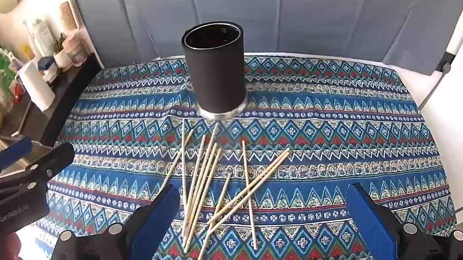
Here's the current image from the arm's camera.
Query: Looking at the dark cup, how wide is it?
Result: 0.100 m
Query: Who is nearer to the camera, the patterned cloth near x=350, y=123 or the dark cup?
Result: The dark cup
